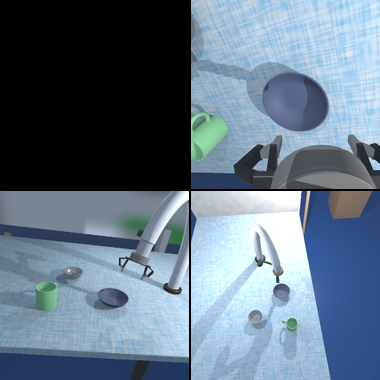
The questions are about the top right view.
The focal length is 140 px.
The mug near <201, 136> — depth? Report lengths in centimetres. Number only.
35.6
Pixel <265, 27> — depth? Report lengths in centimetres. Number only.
26.0
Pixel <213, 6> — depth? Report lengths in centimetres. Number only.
27.4
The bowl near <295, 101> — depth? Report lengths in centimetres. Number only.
30.5
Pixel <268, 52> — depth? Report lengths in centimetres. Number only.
27.9
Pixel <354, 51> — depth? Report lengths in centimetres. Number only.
22.8
